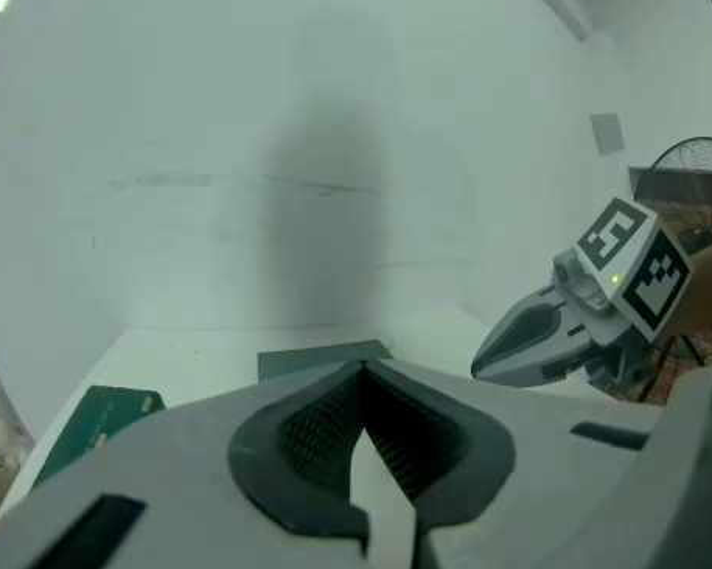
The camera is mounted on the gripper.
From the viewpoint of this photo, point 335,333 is forty-nine centimetres away.
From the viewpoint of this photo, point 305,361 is thirty-seven centimetres away.
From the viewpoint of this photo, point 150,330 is thirty-eight centimetres away.
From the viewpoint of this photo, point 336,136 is thirty-nine centimetres away.
